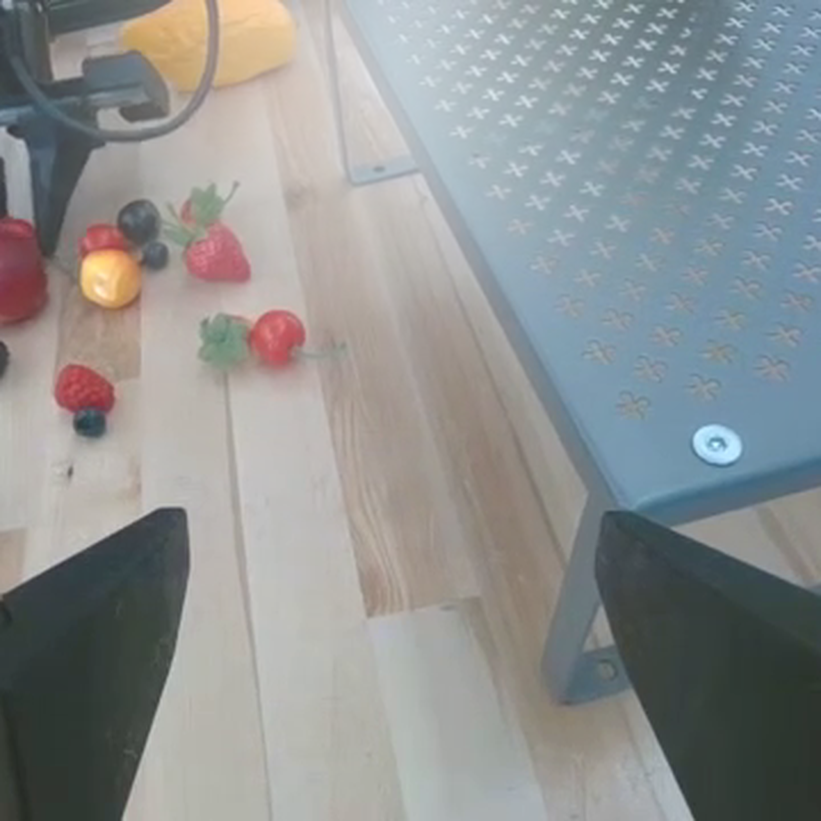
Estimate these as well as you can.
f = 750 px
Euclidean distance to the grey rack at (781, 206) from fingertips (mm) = 152
